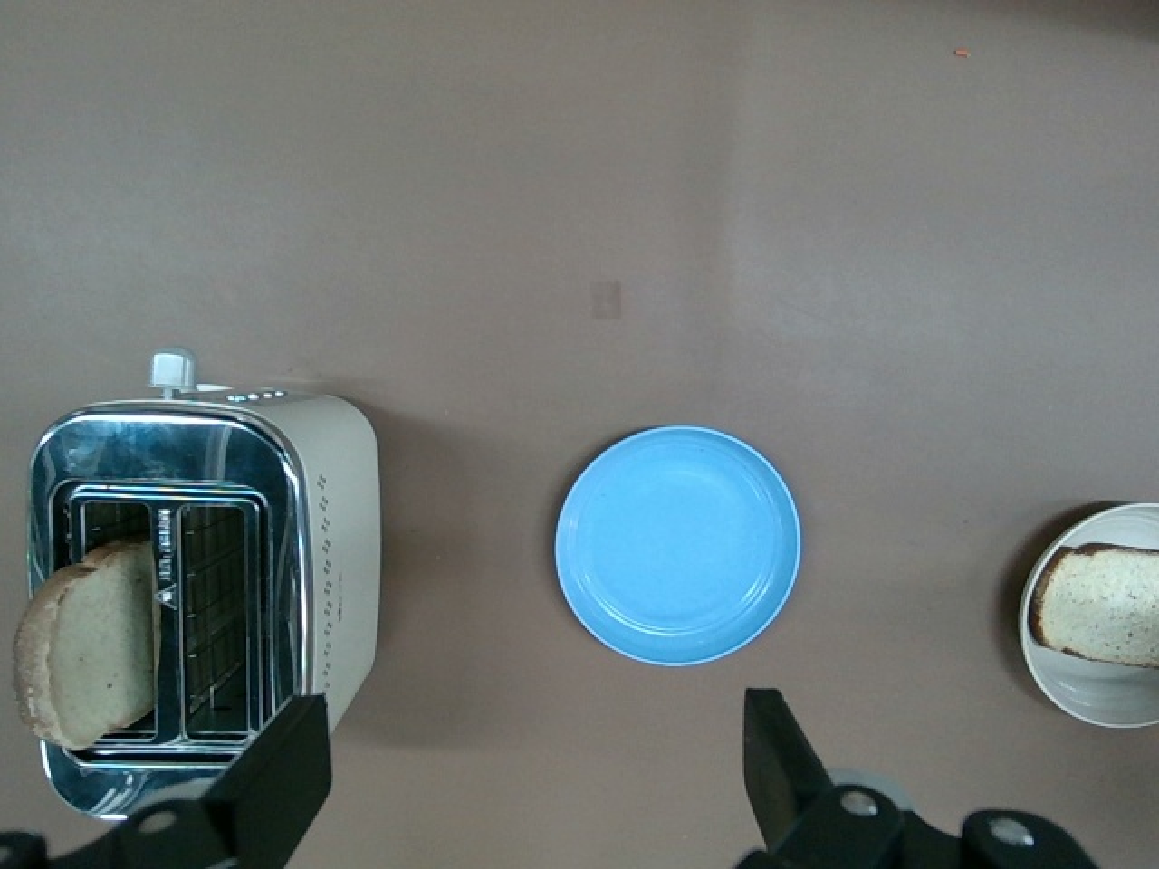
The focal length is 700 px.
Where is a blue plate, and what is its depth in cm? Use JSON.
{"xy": [678, 534], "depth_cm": 58.0}
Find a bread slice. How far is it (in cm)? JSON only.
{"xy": [86, 634], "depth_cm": 36.9}
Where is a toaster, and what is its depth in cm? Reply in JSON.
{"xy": [247, 484], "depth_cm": 38.4}
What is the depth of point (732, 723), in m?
0.609
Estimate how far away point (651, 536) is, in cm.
57.9
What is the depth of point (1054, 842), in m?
0.093
